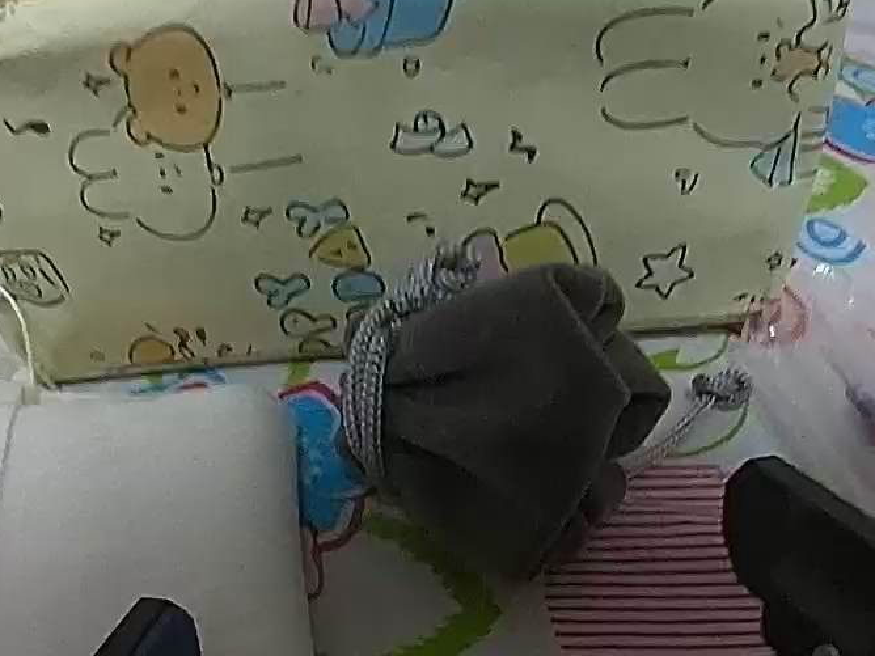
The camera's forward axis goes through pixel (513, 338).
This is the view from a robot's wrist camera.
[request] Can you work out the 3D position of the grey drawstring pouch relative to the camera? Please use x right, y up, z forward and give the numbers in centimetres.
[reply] (-0.1, -0.7, 13.2)
